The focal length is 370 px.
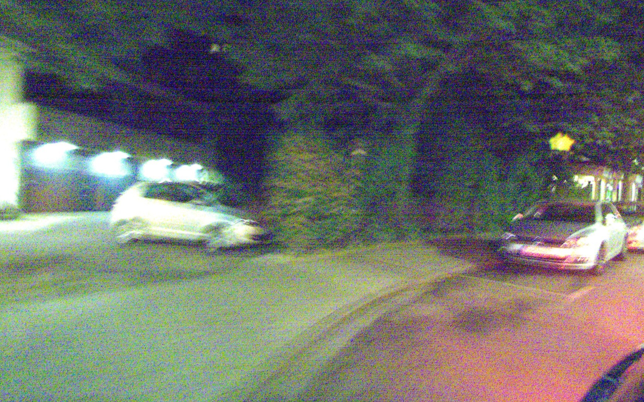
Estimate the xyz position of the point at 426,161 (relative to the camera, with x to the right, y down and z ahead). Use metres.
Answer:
(3.12, -1.13, 11.02)

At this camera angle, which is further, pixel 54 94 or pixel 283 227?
pixel 54 94

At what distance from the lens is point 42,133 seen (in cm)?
1222

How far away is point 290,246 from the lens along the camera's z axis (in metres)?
7.57

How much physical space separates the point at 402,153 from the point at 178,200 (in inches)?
227

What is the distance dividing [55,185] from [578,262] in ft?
53.1

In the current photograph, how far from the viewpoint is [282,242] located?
766 cm

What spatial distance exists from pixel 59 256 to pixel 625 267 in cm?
1159

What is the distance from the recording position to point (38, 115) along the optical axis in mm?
12086

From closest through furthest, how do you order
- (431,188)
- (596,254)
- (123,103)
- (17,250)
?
1. (596,254)
2. (17,250)
3. (431,188)
4. (123,103)

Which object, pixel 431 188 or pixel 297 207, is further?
pixel 431 188

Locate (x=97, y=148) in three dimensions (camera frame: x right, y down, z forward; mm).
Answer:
(-8714, -1967, 14179)

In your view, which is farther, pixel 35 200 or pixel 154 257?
pixel 35 200

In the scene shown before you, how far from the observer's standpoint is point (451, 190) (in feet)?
36.3

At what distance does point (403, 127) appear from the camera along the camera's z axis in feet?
33.7

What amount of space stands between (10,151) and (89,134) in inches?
96.0

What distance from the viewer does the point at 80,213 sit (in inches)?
572

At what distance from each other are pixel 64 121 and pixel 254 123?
31.3 feet

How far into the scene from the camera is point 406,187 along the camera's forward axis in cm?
1185

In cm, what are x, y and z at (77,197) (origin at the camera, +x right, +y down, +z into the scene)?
(-966, -12, 1442)

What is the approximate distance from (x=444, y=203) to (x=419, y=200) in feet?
2.65

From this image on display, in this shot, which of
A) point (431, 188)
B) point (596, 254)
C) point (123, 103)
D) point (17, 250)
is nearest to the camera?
point (596, 254)

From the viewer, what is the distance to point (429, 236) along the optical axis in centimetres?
1051
